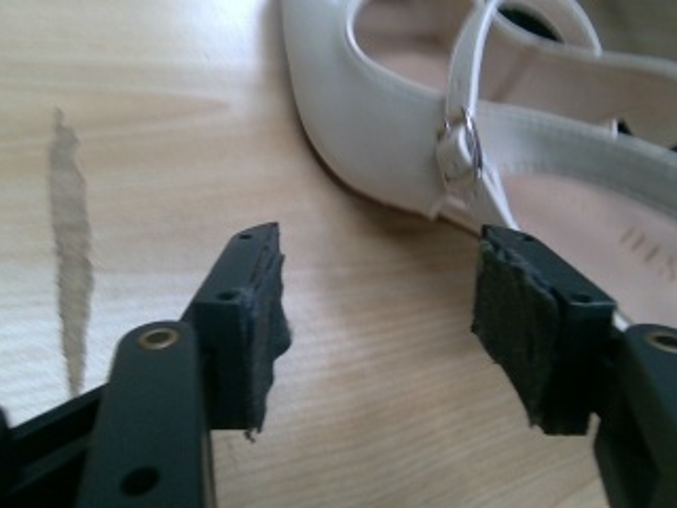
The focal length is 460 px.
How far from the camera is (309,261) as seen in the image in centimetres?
14.7

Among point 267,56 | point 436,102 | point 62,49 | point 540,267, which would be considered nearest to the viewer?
point 540,267

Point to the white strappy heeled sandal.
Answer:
[561,159]

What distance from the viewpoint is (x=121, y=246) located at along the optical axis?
129 millimetres

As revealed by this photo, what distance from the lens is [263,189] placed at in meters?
0.15

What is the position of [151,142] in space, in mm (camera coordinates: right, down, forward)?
(-60, -35, 145)

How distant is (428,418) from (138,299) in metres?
0.09

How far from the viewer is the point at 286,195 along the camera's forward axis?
0.15 m

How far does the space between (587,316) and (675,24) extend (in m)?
0.35

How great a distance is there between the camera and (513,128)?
113 millimetres

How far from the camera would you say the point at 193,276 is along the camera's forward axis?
133mm

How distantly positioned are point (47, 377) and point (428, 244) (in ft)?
0.40

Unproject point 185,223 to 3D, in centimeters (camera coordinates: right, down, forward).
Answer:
(-4.6, -0.9, 13.8)

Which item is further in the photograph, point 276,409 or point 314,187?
point 314,187

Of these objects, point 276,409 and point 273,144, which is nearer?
point 276,409

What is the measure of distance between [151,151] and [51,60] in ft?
0.14

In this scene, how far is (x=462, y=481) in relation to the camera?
13.6 centimetres

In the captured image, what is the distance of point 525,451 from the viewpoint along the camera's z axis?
0.15 meters
